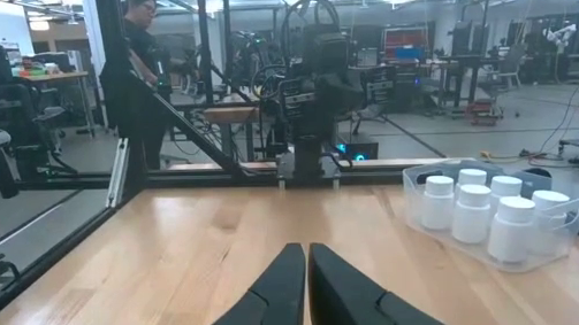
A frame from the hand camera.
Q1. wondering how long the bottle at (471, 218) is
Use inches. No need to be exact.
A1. Lengthwise, the bottle at (471, 218) comes in at around 3in.

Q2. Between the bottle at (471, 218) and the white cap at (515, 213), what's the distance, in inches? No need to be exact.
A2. Taking depth into account, the bottle at (471, 218) and the white cap at (515, 213) are 2in apart.

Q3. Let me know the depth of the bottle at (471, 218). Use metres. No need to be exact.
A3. The bottle at (471, 218) appears at a camera distance of 0.48m.

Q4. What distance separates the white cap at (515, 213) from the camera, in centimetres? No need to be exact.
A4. The white cap at (515, 213) lies at roughly 43cm from the camera.

